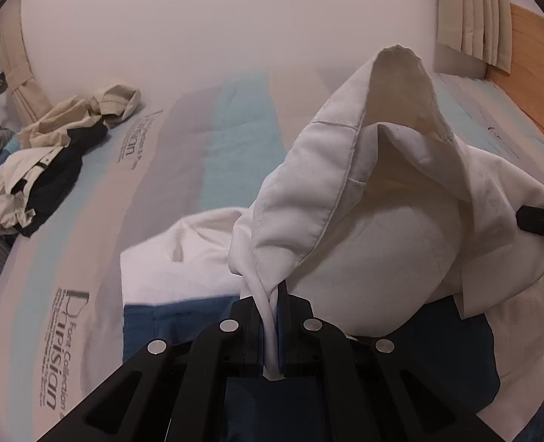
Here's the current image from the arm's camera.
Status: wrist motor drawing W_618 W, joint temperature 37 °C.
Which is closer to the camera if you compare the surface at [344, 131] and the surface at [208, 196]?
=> The surface at [344, 131].
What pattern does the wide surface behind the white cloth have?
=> It has broad, pale stripes in muted colours such as grey, blue and beige.
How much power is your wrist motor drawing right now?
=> W_618 W
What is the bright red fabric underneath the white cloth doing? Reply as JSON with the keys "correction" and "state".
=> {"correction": "the fabric underneath the white cloth is dark blue, not red", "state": "lying flat on the surface"}
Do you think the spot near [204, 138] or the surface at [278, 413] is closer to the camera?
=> The surface at [278, 413].
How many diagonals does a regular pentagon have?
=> A regular pentagon has five diagonals.
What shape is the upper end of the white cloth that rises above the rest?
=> A folded, upright peak
